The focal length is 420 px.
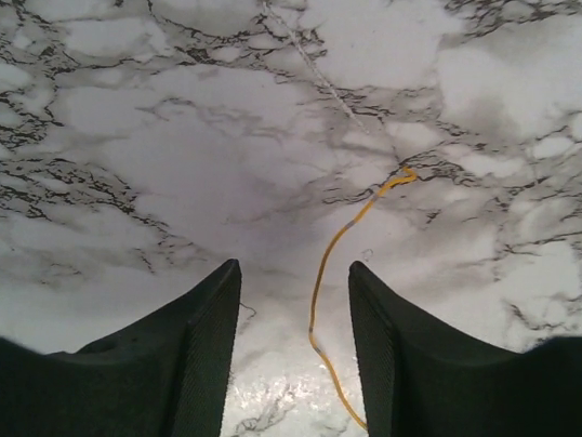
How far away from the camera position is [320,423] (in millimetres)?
178

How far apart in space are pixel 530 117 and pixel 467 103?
0.102ft

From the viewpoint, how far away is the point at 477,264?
183 millimetres

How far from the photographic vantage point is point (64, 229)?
0.150m

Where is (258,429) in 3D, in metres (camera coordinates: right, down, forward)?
(-0.013, 0.086, 0.173)

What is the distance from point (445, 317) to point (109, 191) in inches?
5.71

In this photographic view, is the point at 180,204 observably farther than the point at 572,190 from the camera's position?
No

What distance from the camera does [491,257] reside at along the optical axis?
0.184m

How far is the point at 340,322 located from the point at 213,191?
0.074 m

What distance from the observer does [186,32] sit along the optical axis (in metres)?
0.149

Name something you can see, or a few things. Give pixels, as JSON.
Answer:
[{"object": "thin yellow wire", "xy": [322, 265]}]

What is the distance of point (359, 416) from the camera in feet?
0.310

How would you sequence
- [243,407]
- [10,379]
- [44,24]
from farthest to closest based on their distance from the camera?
[243,407]
[44,24]
[10,379]

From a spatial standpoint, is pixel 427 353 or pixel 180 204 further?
pixel 180 204

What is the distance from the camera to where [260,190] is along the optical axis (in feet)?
0.528

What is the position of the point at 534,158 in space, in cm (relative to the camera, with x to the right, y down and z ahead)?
(10.7, -2.6, 18.2)

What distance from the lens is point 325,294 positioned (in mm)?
171

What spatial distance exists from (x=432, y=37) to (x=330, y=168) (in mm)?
67
